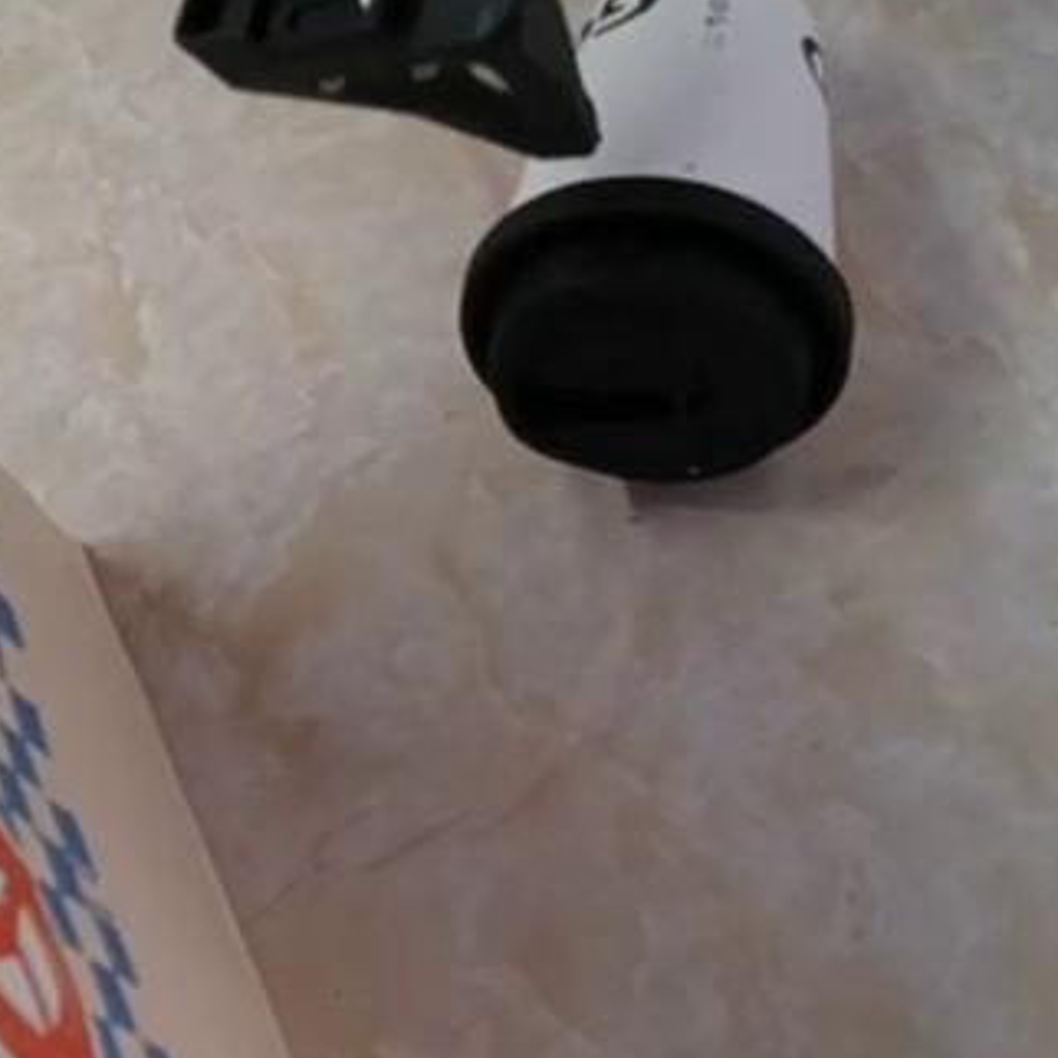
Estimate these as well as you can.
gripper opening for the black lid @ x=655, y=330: 3.4 inches.
